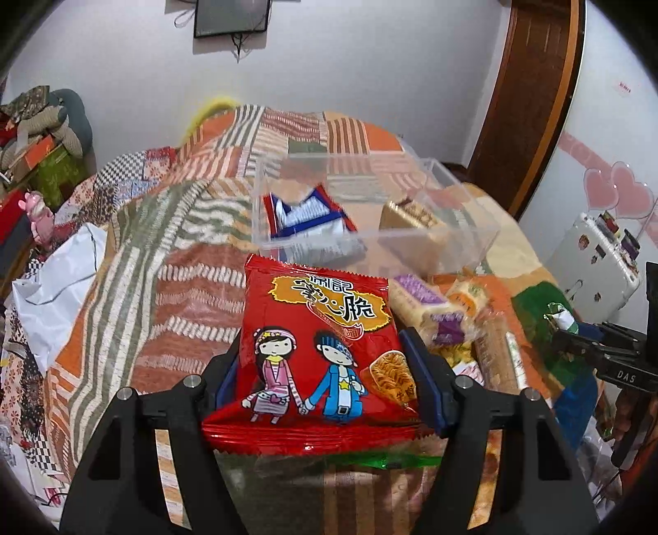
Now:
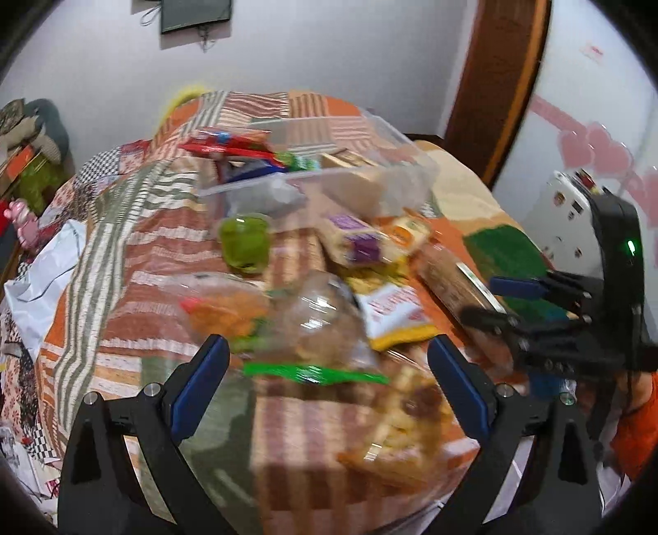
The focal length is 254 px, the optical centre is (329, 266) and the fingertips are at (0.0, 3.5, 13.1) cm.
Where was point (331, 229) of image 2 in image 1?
[410, 303]
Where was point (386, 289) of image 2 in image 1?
[459, 369]
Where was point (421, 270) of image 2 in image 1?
[480, 339]
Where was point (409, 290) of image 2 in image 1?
[473, 366]
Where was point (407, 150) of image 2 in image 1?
[456, 193]
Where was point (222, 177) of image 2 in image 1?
[276, 221]
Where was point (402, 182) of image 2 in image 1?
[465, 243]
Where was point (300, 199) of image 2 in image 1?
[359, 250]
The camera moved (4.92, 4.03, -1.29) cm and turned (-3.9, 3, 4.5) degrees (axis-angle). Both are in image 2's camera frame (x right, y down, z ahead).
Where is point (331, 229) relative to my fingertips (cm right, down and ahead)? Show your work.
Same point in image 1: (410, 303)
Lens distortion: small
Without the rotation = (410, 303) rotated by (3.9, -3, -4.5) degrees = (397, 279)
Disparity in x = 397 - 331 = 66 px
Pixels from centre = 397 - 329 = 68 px
Depth = (focal length · move right - pixels from centre · move ahead) / disparity = (254 · 4.92 - 68 · (-1.29)) / 66 = (1249.68 - (-87.72)) / 66 = 1337.4 / 66 = 20.3 cm
Right of the camera = (x - centre x) · depth / focal length = (331 - 329) · 20.3 / 254 = 0.2 cm
Down from the camera = (y - centre y) · depth / focal length = (229 - 266) · 20.3 / 254 = -3.0 cm
Offset = (right, down, depth) - fingertips = (0.2, -3.0, 20.3) - (0.0, 3.5, 13.1) = (0.2, -6.5, 7.2) cm
Between the fingers? no
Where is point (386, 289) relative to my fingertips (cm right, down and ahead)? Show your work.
Same point in image 1: (459, 369)
Lens distortion: too large to triangulate
Estimated depth ≈ 18.0 cm
Right of the camera = (x - centre x) · depth / focal length = (386 - 329) · 18.0 / 254 = 4.0 cm
Down from the camera = (y - centre y) · depth / focal length = (289 - 266) · 18.0 / 254 = 1.6 cm
Offset = (right, down, depth) - fingertips = (4.0, 1.6, 18.0) - (0.0, 3.5, 13.1) = (4.0, -1.9, 4.9) cm
Between the fingers? no
